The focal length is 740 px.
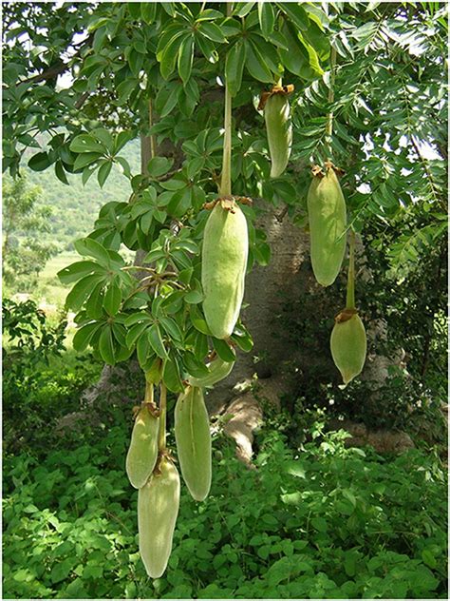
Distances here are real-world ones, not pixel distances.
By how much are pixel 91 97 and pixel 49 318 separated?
165 inches

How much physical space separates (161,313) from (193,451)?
140mm

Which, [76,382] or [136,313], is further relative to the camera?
[76,382]

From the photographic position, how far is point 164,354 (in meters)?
0.70

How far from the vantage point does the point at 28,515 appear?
84.5 inches

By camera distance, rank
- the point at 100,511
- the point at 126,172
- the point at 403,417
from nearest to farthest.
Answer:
the point at 126,172
the point at 100,511
the point at 403,417

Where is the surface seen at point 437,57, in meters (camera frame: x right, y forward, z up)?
(0.24, 0.82, 0.27)

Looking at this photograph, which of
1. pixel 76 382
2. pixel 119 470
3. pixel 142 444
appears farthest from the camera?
pixel 76 382

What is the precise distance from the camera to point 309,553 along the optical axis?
178cm

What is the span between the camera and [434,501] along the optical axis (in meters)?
1.90

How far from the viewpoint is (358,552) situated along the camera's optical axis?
5.53 ft

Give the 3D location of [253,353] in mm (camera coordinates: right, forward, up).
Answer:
(122, 3131, -223)

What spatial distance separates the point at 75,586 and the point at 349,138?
127 centimetres

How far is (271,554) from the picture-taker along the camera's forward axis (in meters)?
1.89

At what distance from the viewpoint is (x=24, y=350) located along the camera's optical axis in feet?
9.36

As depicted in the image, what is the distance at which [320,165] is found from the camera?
2.39 ft

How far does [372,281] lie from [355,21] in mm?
2479

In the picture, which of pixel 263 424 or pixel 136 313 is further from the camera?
pixel 263 424

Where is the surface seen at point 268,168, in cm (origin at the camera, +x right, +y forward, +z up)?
(6, 99, 18)

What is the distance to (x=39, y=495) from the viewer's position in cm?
218

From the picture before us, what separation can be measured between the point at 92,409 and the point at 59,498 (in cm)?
79

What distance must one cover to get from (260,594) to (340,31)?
3.67 ft
